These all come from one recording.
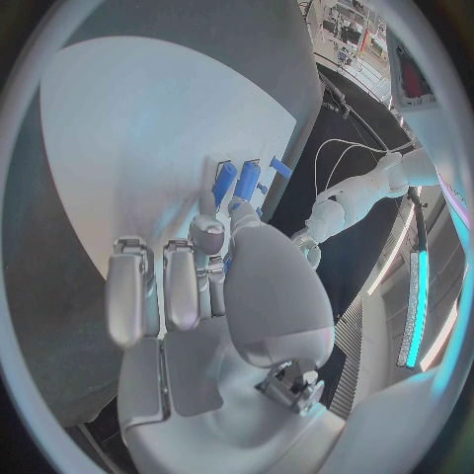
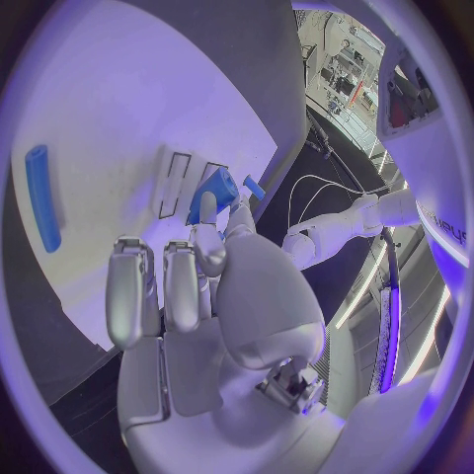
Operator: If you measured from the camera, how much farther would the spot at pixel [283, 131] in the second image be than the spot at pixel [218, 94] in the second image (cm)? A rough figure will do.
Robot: 17
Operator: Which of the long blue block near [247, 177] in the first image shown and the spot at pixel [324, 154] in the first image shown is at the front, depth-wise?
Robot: long blue block near [247, 177] in the first image shown
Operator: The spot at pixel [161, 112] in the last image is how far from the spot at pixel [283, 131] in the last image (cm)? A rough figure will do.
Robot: 28
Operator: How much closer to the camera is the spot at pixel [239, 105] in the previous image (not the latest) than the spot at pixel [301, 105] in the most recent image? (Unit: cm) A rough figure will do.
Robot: 13
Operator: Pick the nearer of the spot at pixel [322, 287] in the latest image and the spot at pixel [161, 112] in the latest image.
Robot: spot at pixel [161, 112] in the latest image
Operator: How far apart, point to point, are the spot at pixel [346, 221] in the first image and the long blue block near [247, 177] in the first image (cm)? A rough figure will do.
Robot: 36
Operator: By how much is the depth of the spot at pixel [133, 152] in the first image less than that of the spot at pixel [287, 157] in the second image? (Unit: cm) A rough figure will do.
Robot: 35
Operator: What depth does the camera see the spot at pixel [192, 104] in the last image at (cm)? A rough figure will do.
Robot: 8
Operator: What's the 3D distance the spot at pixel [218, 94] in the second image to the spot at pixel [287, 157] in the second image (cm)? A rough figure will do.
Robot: 39
